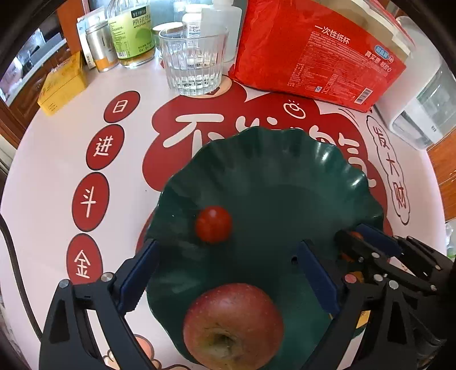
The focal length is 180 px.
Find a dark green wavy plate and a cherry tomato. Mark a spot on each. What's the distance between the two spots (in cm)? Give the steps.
Dark green wavy plate: pixel (287, 188), depth ≈ 15.7 cm
Cherry tomato: pixel (214, 222), depth ≈ 12.5 cm
Offset in the image plane ≈ 7.0 cm
Depth offset = 15.7 − 12.5 = 3.2 cm
Straight-line distance = √(offset in the image plane² + depth offset²) = √(7.0² + 3.2²) = 7.7 cm
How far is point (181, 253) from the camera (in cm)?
12.3
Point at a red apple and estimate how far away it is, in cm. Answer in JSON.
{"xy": [233, 325], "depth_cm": 7.1}
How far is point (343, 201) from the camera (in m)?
0.155
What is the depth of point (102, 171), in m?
0.154
